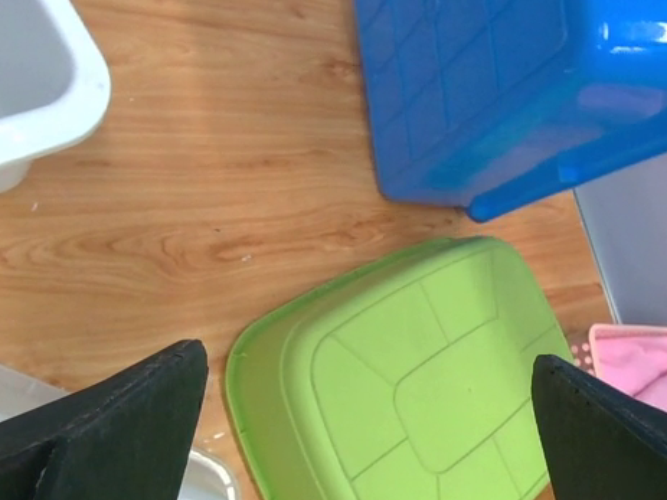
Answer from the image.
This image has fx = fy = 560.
Q: Work out whether the surface at (x=523, y=319) or the surface at (x=460, y=486) is the more distant one.
A: the surface at (x=523, y=319)
Q: Work out whether the surface at (x=612, y=461) or the surface at (x=441, y=365) is the more distant one.
A: the surface at (x=441, y=365)
Q: Work out whether the surface at (x=133, y=239) or the surface at (x=549, y=435) is the more distant one.
A: the surface at (x=133, y=239)
Q: Estimate the distance that separates the surface at (x=444, y=414) and the surface at (x=460, y=486).
A: 0.06 metres
